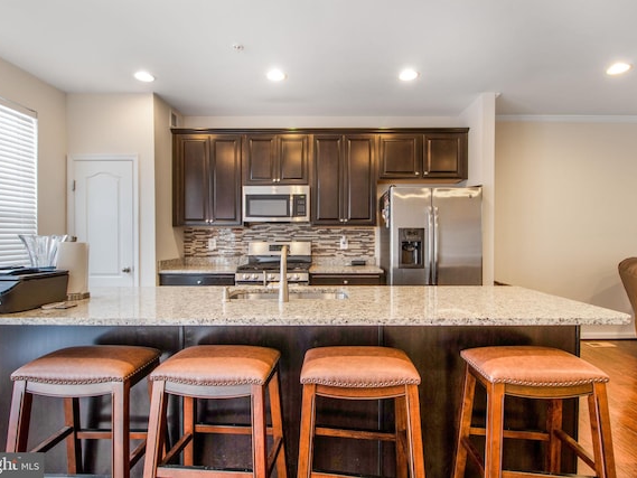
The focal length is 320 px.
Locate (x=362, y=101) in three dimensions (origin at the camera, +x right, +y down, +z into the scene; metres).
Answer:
(0.45, -1.41, 3.29)

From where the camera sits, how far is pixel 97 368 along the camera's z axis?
1.20 m

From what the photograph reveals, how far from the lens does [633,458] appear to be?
1.73m

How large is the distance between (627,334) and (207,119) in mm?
5493

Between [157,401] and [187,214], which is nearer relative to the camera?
[157,401]

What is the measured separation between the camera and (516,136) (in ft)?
12.1

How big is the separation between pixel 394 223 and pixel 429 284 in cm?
66

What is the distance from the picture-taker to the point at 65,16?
6.72 feet

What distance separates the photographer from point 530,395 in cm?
114

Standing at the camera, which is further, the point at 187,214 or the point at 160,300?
the point at 187,214

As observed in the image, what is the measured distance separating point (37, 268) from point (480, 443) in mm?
2319

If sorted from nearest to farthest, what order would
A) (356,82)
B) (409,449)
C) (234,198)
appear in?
(409,449) → (356,82) → (234,198)

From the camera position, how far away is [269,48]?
236 cm

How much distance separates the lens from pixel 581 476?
1.14m

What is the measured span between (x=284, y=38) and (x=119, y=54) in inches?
50.9

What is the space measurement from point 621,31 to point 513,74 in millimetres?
697

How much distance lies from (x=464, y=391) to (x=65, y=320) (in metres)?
1.62

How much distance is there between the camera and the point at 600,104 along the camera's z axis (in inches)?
132

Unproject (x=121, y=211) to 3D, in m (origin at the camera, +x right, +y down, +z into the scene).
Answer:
(-1.89, -0.27, 3.14)

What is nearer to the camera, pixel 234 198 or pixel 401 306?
pixel 401 306

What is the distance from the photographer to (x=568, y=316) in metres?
1.26

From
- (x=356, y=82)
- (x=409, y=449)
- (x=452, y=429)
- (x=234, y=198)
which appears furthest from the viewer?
(x=234, y=198)

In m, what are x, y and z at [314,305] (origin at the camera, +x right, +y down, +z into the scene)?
(-0.02, 0.30, 1.48)
